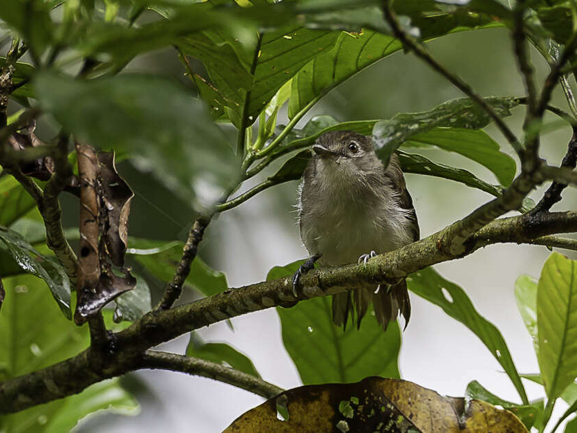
width across the tree branch at (209, 372) (inches): 0.3
measured depth of the tree branch at (209, 372) (inches): 22.4
